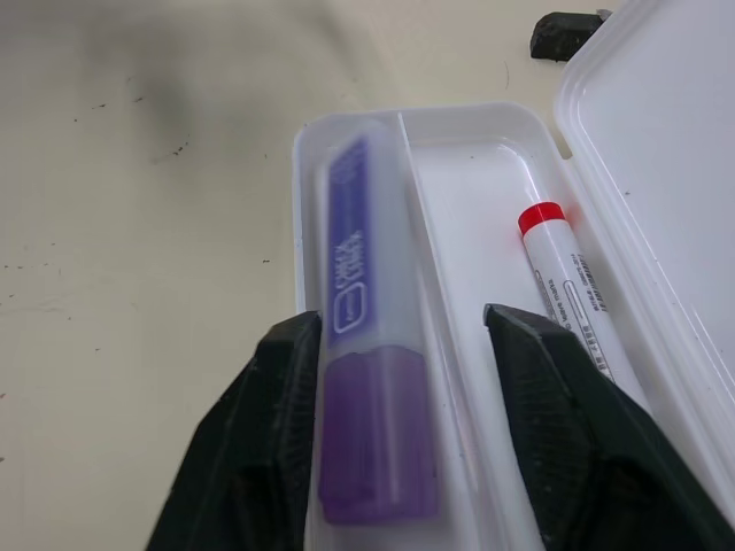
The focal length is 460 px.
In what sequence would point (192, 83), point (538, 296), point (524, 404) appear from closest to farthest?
point (524, 404) < point (538, 296) < point (192, 83)

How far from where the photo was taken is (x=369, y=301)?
11.3 centimetres

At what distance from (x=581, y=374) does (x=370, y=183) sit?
0.267ft

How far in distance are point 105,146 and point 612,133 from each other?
18.2cm

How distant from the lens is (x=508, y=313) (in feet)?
0.30

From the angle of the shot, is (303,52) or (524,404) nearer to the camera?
(524,404)

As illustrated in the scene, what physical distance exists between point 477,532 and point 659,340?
69 mm

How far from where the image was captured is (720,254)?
112 millimetres

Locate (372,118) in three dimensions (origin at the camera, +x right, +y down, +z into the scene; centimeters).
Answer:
(0.4, -6.2, 17.8)

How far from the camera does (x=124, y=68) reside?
0.651 ft

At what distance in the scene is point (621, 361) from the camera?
0.12m

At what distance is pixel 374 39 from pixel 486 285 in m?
0.14

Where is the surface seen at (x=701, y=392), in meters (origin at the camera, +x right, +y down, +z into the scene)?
(0.083, 0.029, 0.110)

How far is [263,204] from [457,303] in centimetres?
7.4

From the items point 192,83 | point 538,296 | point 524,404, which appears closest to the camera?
point 524,404

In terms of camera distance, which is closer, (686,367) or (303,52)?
(686,367)

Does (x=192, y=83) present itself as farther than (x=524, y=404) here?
Yes

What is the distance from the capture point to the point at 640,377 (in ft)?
0.40

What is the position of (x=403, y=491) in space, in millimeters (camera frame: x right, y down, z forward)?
(9, 44, 92)

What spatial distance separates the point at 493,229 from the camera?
154 millimetres

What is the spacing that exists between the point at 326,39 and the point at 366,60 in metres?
0.02

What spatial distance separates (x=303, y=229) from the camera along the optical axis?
5.81 inches

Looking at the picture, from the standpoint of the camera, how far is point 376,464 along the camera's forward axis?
94 mm
